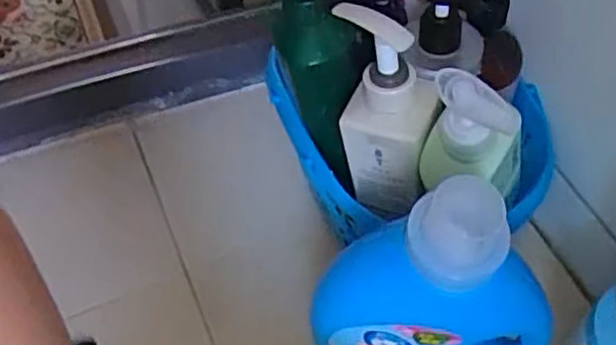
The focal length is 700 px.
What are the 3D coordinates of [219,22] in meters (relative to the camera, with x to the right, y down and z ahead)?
(-0.095, -0.163, 0.758)

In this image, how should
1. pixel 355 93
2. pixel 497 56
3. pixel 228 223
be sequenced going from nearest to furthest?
pixel 355 93, pixel 497 56, pixel 228 223

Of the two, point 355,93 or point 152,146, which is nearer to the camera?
point 355,93

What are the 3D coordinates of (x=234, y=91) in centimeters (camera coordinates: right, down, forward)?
(-7.4, -8.3, 71.6)

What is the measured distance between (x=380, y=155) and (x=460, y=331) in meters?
0.130

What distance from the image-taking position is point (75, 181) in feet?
2.196

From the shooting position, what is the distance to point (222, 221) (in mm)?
625

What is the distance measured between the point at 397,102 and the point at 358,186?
0.284 feet

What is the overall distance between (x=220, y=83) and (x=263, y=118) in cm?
7.5

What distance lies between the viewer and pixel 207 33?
743 mm

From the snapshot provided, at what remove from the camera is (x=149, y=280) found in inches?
24.76

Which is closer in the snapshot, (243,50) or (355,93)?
(355,93)

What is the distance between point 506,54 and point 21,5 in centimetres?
78.9

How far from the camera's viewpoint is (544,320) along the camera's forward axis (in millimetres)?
461

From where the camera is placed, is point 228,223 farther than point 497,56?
Yes

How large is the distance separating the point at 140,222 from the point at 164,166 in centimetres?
5.4

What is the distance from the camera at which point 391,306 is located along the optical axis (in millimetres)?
423

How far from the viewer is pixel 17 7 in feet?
3.440

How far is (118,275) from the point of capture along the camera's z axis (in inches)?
25.10

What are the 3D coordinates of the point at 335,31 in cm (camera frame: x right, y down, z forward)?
(1.9, -9.8, 47.8)

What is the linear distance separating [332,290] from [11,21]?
2.545 feet

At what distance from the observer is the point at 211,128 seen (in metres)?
0.681

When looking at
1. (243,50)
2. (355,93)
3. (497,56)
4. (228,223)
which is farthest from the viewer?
(243,50)
